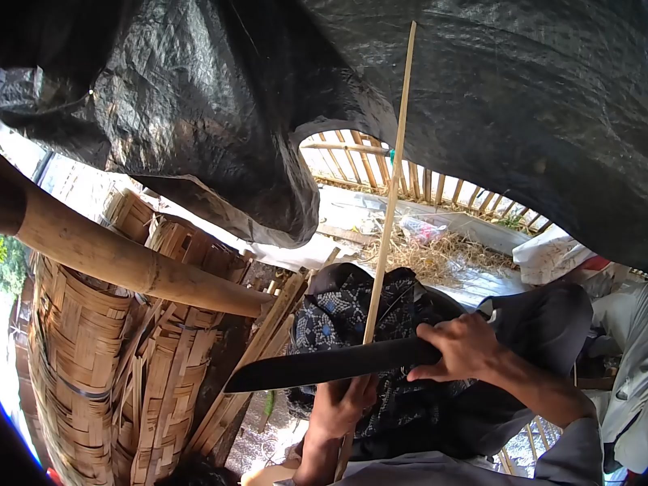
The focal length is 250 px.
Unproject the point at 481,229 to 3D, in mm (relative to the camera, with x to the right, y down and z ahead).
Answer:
(799, -64, 1081)

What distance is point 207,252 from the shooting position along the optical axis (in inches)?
23.40

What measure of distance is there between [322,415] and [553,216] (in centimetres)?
88.5

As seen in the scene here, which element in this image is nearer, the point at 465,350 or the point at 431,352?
the point at 465,350

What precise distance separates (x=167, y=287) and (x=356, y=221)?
1.142 meters

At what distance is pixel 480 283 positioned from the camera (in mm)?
1016

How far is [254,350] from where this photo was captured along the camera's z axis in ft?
2.226

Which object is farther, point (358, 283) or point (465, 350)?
point (358, 283)

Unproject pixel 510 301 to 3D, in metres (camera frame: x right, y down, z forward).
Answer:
(0.404, 0.135, 0.421)

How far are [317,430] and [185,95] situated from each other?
711mm

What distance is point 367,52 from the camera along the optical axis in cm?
46.1

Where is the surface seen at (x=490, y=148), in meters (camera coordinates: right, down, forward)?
(0.480, -0.274, 0.565)

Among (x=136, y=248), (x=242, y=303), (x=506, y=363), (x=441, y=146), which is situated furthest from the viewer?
(x=441, y=146)

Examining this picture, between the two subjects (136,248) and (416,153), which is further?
(416,153)

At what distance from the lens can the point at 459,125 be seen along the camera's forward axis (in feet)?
1.873

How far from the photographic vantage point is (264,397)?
0.616 meters

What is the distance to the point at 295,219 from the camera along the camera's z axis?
0.961 m

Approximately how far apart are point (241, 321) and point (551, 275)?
1.287 meters

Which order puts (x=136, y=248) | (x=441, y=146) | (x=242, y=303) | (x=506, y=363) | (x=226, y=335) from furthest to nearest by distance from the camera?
(x=226, y=335) > (x=441, y=146) > (x=242, y=303) > (x=136, y=248) > (x=506, y=363)

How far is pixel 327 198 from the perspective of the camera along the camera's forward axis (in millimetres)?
1553

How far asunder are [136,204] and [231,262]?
0.482m

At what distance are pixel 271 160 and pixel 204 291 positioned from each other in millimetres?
404

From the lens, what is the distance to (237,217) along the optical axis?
4.105ft
